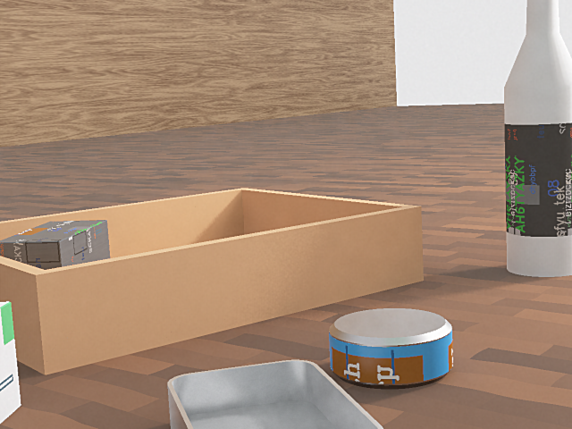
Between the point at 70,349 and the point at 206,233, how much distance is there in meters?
0.424

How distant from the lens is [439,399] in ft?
1.910

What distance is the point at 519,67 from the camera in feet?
2.943

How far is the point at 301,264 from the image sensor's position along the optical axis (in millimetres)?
816

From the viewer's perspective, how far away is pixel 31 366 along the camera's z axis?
27.25 inches

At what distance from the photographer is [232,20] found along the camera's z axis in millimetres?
4662

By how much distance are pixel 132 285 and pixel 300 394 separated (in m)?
0.191

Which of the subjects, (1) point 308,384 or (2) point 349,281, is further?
(2) point 349,281

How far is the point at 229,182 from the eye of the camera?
6.243 feet

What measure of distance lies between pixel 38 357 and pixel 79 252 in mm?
193

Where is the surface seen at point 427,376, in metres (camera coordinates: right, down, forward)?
(0.093, 0.107, 0.604)

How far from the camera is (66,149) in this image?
10.661 feet

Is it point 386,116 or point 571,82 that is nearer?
point 571,82

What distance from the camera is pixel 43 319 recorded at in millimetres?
669

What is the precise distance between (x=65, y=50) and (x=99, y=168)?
161.4 cm

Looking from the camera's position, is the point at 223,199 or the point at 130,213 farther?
the point at 223,199

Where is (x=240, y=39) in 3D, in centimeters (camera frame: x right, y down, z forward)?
(-23.2, -89.8, 471.8)
